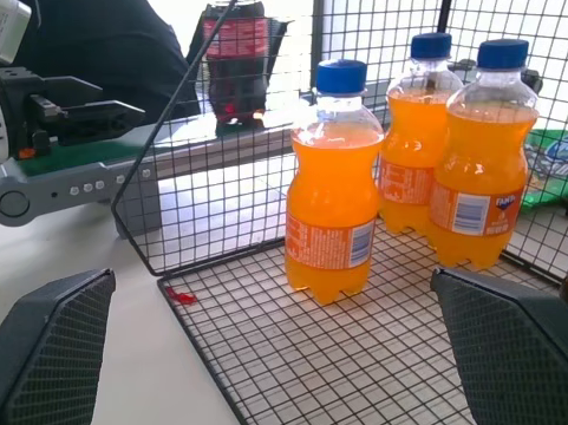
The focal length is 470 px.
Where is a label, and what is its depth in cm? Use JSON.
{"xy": [314, 247], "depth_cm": 31.8}
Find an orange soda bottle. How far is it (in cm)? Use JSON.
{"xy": [412, 152], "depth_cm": 37.6}
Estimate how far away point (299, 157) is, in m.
0.306
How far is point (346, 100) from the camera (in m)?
0.283
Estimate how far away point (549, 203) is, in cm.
45.9
